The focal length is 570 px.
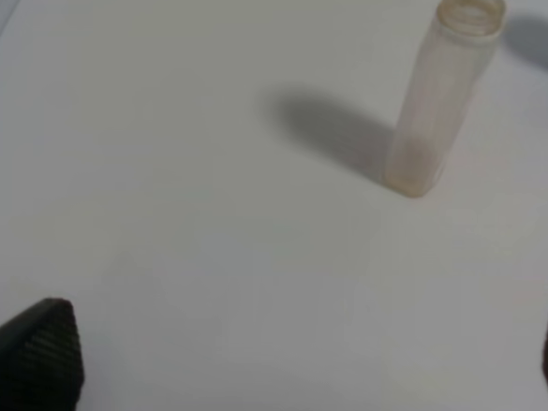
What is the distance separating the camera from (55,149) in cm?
44.0

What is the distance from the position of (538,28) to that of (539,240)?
0.239 m

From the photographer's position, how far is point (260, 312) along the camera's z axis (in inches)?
14.29

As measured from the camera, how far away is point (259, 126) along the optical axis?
458 millimetres

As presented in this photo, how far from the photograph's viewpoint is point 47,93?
1.561 ft

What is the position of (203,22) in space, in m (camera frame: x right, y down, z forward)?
(-0.065, -0.170, 0.531)

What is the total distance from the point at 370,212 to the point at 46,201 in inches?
9.18

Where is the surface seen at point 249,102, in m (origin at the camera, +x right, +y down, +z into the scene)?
(-0.020, -0.086, 0.473)

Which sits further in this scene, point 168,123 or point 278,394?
point 168,123

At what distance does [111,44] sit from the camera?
1.678 feet

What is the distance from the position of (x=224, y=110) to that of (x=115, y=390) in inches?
9.31

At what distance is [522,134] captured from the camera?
459 millimetres

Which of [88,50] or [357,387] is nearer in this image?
[357,387]

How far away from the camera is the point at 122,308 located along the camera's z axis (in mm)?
361

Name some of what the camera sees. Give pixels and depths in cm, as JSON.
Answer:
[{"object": "bottle", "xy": [441, 98], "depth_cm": 34.7}]

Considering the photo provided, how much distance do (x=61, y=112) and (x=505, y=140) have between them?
35.6 centimetres

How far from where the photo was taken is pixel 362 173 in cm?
43.4
